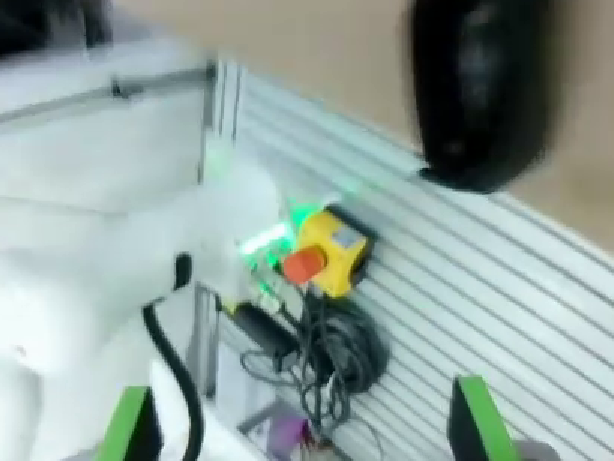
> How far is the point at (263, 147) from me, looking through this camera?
approx. 726 mm
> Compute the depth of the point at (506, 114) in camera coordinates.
approx. 255 mm
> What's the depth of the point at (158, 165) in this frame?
approx. 932 mm
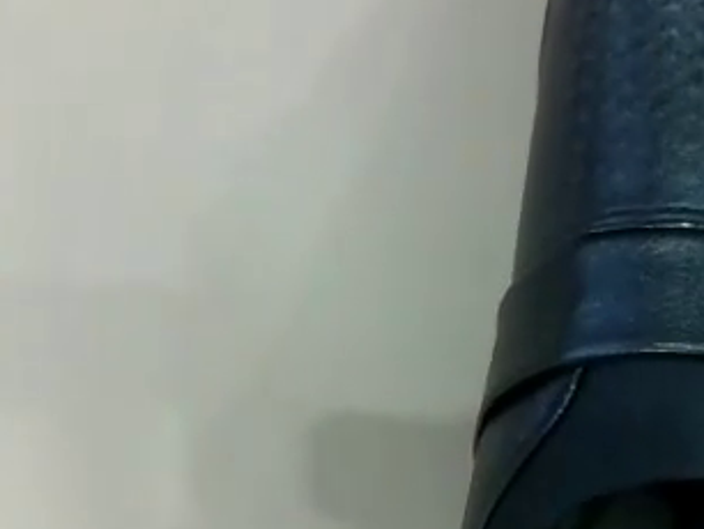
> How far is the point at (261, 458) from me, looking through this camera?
approx. 224 mm
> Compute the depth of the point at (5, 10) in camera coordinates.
approx. 214 mm
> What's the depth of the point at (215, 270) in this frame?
approx. 218 mm
